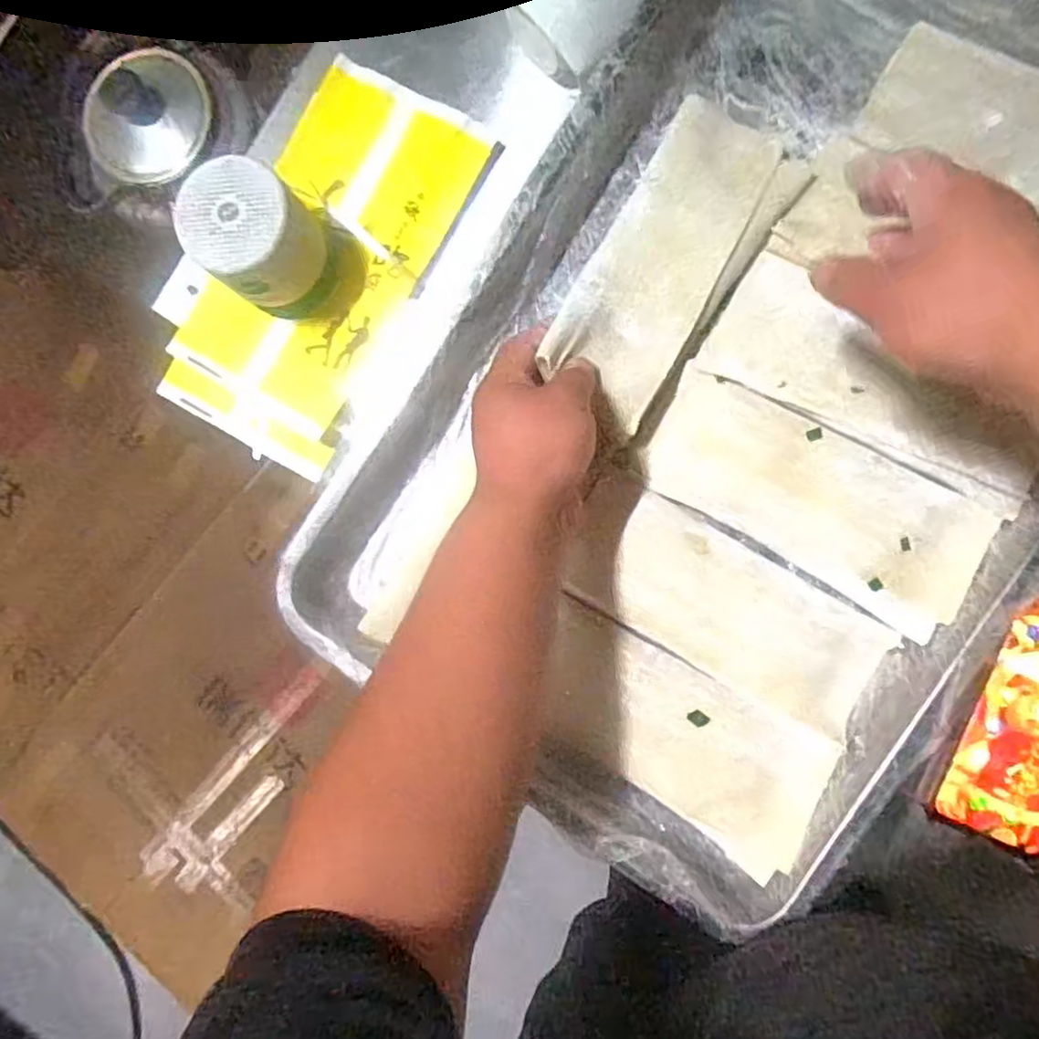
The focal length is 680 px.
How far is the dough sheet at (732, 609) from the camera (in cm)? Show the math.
Endpoints: (582, 526), (865, 689)
True span: about 20.9 cm
Apparent span = sqrt((865 - 582)^2 + (689 - 526)^2) = 327 px
Distance = focal length * true span / apparent span = 680 * 20.9 / 327 = 43.5 cm
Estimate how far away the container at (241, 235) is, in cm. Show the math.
Endpoints: (184, 180), (319, 283)
True span: about 11.3 cm
Apparent span = sqrt((319 - 184)^2 + (283 - 180)^2) = 170 px
Distance = focal length * true span / apparent span = 680 * 11.3 / 170 = 45.2 cm
